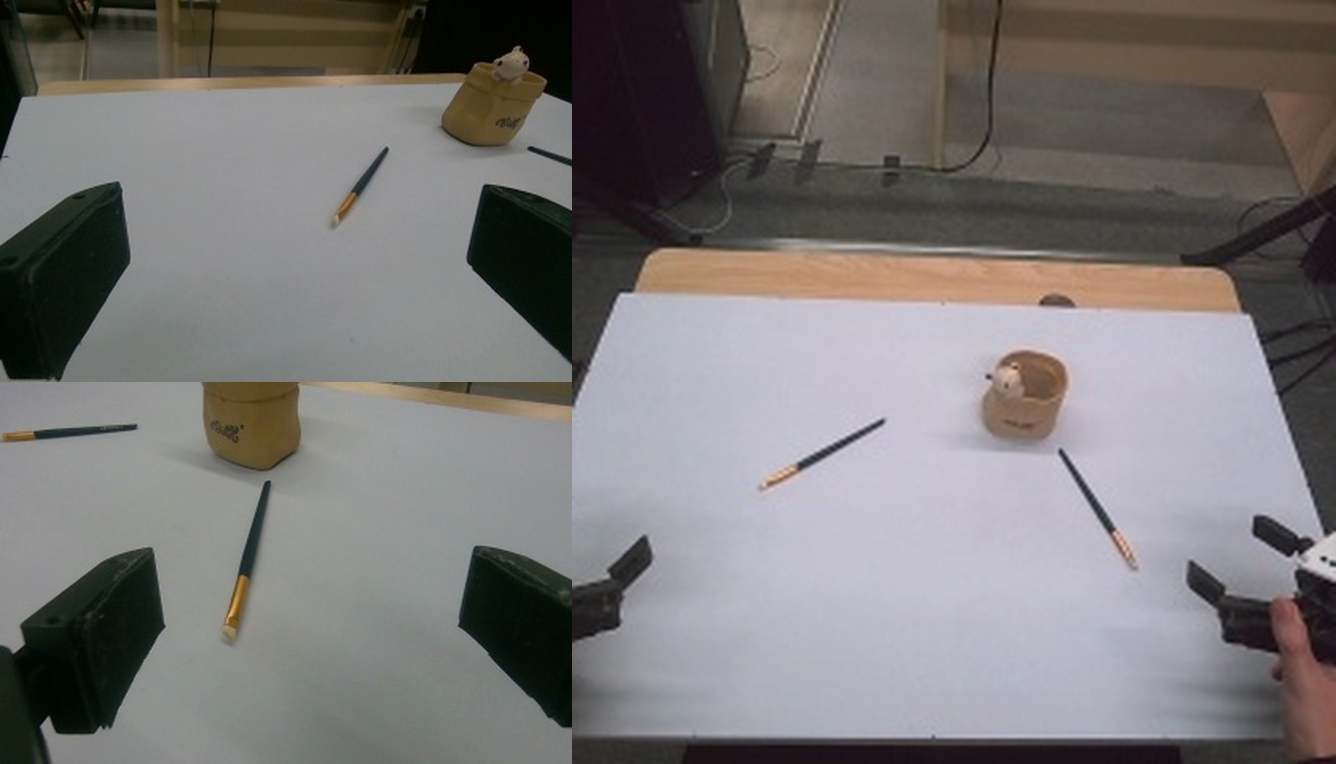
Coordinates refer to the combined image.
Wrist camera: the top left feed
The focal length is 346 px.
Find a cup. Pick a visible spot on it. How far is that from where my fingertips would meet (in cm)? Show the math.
Where the fingertips would meet: at (292, 197), depth ≈ 11.2 cm
Cup: at (491, 111), depth ≈ 37.3 cm
Ahead = object depth - fingertip depth = 37.3 - 11.2 = 26.1 cm
Right of the fingertips ≈ 24.1 cm
Down from the fingertips ≈ -8.8 cm
Total distance = √(ahead² + right² + down²) = √(26.1² + 24.1² + (-8.8)²) = 36.6 cm
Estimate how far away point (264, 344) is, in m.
0.174
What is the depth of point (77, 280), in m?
0.068
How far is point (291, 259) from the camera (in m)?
0.222
